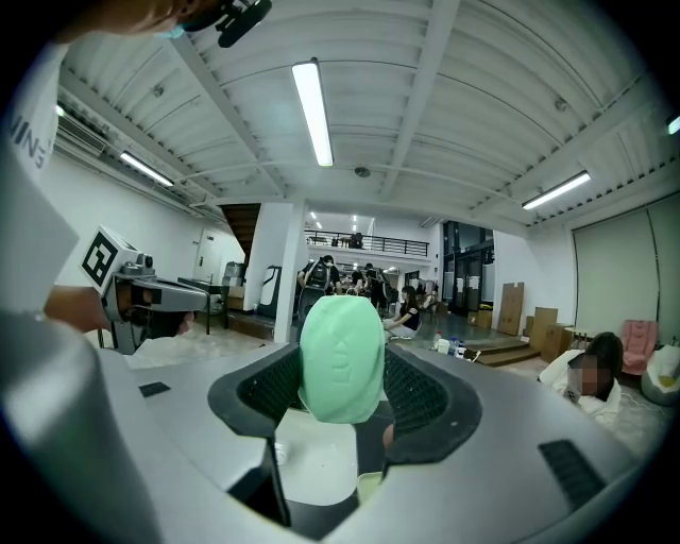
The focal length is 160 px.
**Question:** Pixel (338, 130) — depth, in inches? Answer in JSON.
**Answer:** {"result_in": 60.4}

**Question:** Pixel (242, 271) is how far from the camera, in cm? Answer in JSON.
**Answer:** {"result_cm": 392.1}

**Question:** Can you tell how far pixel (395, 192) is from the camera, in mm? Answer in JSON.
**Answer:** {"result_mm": 2683}

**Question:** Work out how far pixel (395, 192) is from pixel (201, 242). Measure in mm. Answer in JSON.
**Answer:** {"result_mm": 5730}

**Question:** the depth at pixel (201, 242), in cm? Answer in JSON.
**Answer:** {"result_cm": 420.1}

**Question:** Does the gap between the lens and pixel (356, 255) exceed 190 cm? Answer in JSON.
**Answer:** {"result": true}

